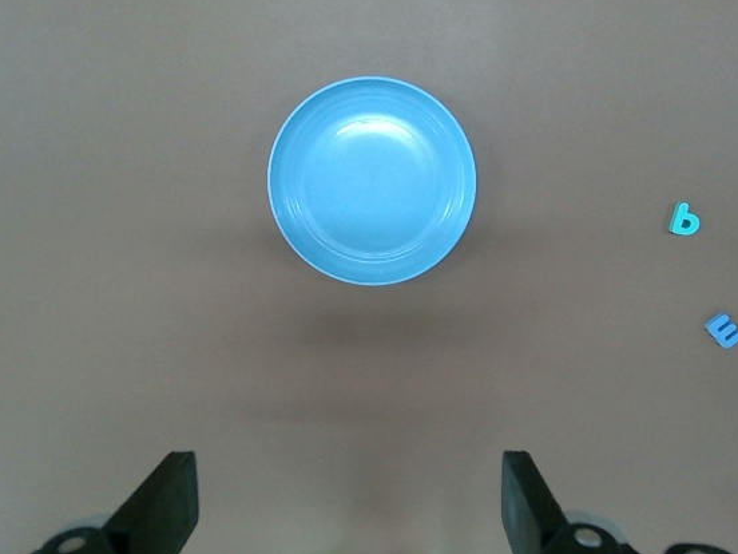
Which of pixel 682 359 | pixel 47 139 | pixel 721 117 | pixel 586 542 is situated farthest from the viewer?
pixel 682 359

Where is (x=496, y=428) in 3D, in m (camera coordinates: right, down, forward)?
(0.145, 0.172, 0.585)

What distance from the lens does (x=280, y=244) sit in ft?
1.753

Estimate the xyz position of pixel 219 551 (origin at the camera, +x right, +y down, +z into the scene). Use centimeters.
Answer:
(-18.5, 34.2, 65.3)

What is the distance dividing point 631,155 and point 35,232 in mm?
608

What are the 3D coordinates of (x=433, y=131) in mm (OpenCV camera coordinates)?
(62, -138, 487)

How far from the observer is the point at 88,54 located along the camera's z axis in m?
0.490

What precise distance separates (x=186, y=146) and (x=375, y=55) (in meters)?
0.203

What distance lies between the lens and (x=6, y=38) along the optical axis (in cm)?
48.9

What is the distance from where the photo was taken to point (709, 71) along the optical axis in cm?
46.7

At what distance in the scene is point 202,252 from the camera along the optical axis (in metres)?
0.541

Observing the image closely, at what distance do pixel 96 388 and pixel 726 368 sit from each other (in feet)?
2.297

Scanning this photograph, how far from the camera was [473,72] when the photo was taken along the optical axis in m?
0.478

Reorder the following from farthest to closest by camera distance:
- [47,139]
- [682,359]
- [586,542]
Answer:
[682,359]
[47,139]
[586,542]

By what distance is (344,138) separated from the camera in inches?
19.54

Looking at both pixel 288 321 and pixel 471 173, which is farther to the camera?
pixel 288 321

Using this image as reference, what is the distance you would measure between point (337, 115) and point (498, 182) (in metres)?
0.169

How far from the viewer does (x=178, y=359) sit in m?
0.578

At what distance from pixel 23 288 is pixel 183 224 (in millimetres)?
195

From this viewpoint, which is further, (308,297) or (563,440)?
(563,440)

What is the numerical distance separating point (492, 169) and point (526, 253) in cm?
9.3

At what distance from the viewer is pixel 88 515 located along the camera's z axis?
2.115ft

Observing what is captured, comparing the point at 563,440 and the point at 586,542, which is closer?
the point at 586,542
